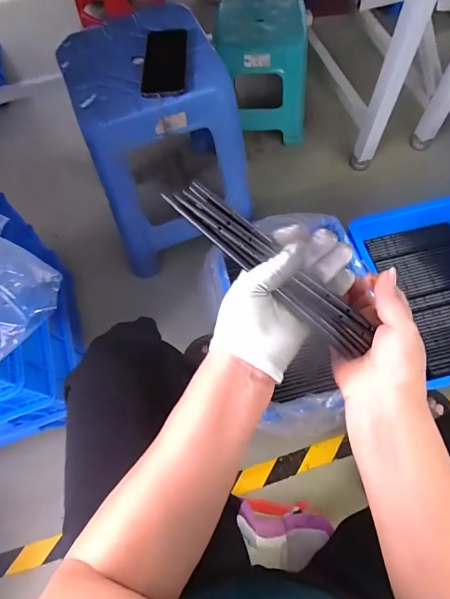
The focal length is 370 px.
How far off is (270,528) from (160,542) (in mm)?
301

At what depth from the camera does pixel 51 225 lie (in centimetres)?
96.3

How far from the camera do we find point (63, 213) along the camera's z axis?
985mm

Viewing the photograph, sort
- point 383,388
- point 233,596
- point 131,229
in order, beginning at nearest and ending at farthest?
point 383,388 < point 233,596 < point 131,229

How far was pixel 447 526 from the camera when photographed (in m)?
0.27

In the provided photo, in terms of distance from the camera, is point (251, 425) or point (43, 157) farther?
point (43, 157)

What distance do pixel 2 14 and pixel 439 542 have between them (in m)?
1.73

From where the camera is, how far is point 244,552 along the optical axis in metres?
0.46

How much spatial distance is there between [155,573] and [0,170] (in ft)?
2.97

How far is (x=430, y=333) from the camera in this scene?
815 millimetres

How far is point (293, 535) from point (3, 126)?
117.2 cm

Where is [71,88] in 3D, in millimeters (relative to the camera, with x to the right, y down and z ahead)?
(-258, -355, 620)

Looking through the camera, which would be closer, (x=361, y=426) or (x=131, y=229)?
(x=361, y=426)

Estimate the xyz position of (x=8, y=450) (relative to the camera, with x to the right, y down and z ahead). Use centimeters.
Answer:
(-49.3, 34.4, 83.8)

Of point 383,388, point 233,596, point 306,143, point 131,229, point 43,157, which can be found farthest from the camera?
point 306,143

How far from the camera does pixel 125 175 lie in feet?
2.30

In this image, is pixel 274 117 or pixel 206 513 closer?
pixel 206 513

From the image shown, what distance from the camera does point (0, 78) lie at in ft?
3.88

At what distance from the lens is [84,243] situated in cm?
104.7

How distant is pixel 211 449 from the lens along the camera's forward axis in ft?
0.94

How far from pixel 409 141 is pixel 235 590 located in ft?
3.91

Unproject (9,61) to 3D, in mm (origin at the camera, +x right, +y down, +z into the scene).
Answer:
(-772, -854, 1319)

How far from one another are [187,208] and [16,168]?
0.77 meters
